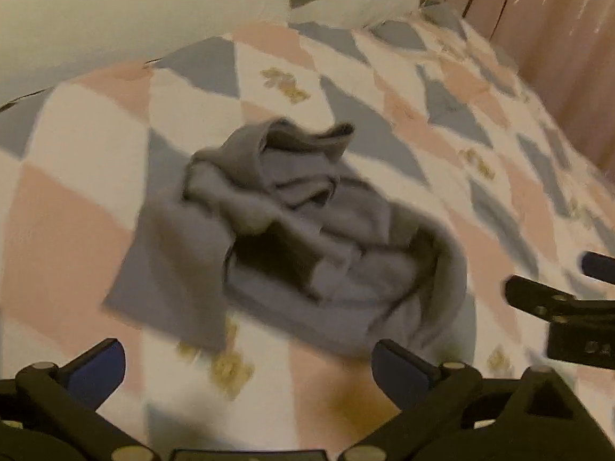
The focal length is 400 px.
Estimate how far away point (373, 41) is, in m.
0.69
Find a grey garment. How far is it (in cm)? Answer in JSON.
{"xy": [270, 225], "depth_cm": 30.3}
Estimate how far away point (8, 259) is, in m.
0.29
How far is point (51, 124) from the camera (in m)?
0.36
